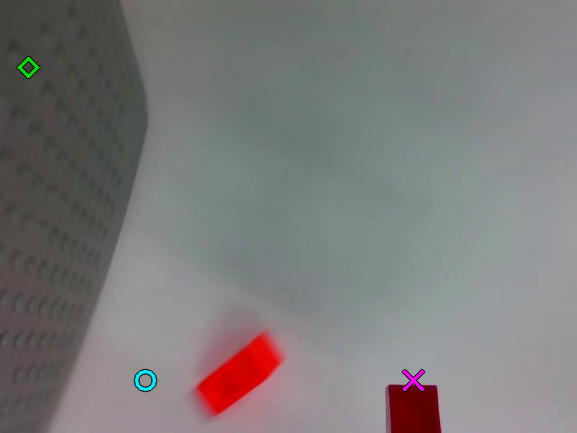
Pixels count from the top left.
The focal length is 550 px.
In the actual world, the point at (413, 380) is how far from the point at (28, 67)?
Approximately 20.6cm.
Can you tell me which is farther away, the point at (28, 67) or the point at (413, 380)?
The point at (413, 380).
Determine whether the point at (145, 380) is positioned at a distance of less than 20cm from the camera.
No.
